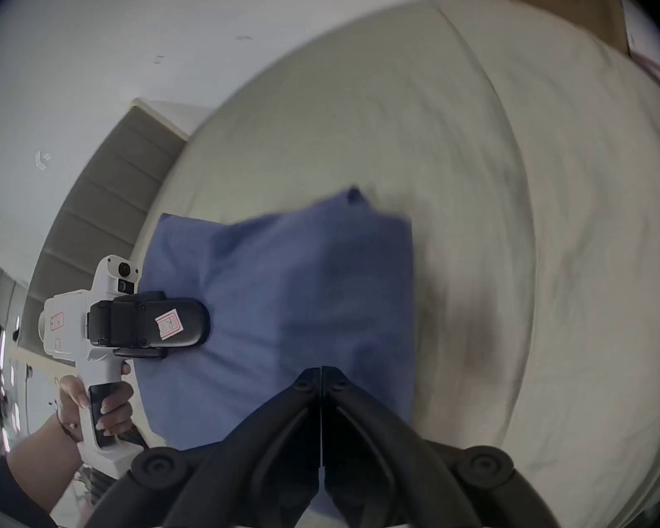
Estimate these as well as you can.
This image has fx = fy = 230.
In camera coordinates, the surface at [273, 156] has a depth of 28.0 centimeters.
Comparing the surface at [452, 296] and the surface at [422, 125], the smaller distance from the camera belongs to the surface at [452, 296].
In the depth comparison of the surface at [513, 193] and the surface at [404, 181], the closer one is the surface at [513, 193].
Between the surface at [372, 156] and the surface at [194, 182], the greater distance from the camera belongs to the surface at [194, 182].
